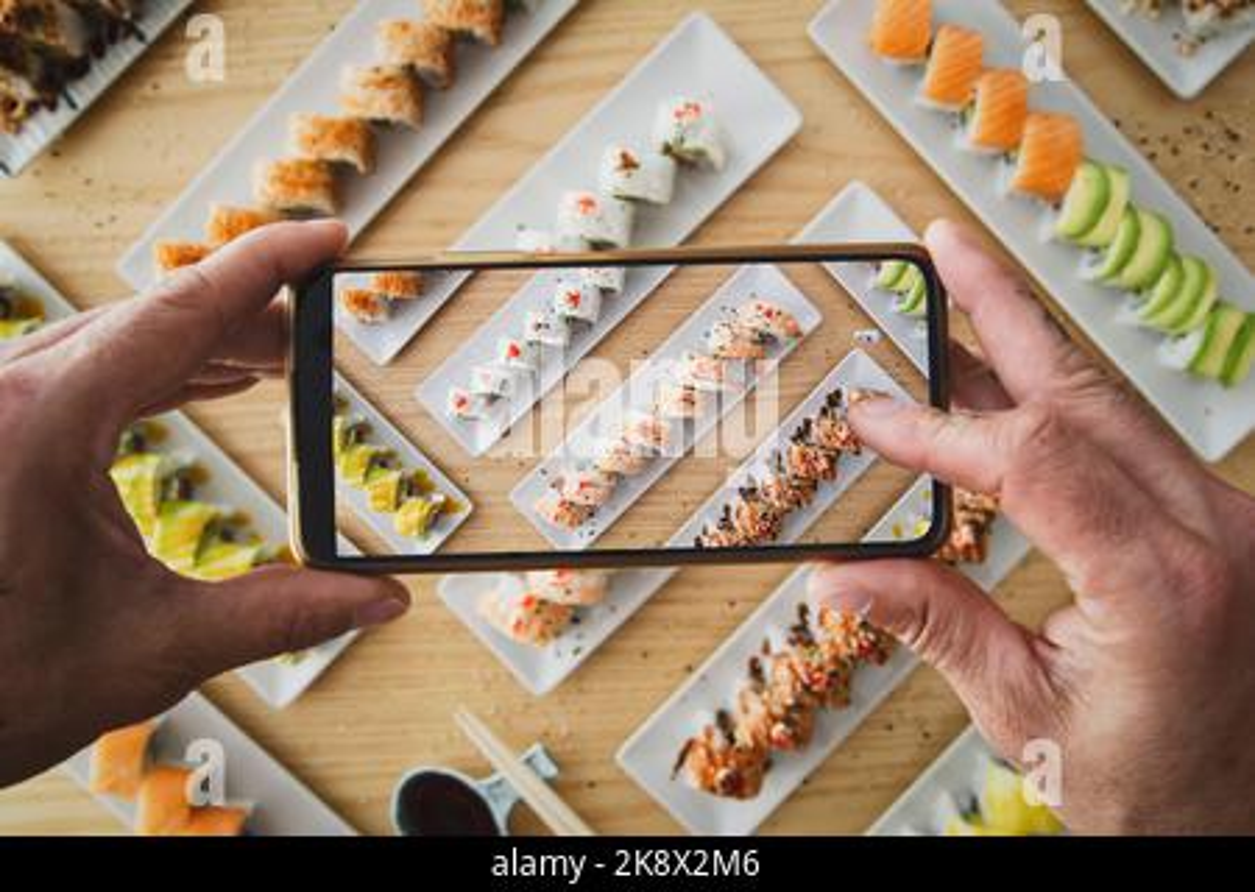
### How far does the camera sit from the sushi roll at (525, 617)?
Approximately 71.8 cm

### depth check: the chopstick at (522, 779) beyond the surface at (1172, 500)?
Yes

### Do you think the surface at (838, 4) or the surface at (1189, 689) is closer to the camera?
The surface at (1189, 689)

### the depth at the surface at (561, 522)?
Approximately 56.7 cm

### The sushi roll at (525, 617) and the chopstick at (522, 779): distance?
Approximately 7.3 cm

